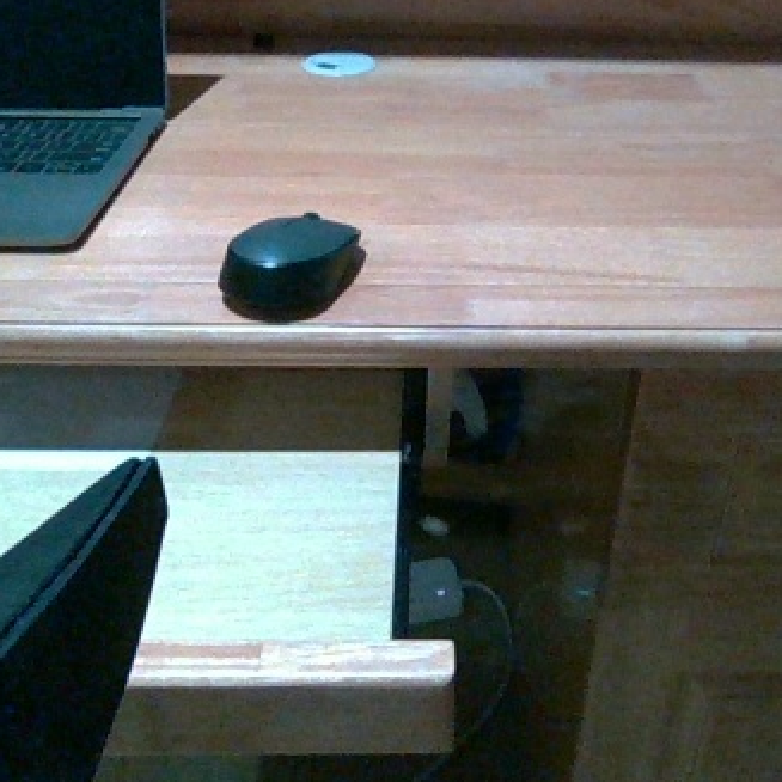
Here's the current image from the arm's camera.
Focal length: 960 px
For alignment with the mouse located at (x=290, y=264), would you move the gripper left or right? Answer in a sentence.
In this image, the mouse located at (x=290, y=264) sits on the gripper's left.

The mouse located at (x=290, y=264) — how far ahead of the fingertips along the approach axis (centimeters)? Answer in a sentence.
To be level with the mouse located at (x=290, y=264), the gripper must still advance 33cm.

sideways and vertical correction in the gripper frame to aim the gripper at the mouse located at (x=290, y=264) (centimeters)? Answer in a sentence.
Aligning the claw with the mouse located at (x=290, y=264) in the tool frame takes 9cm to the left and 16cm down.

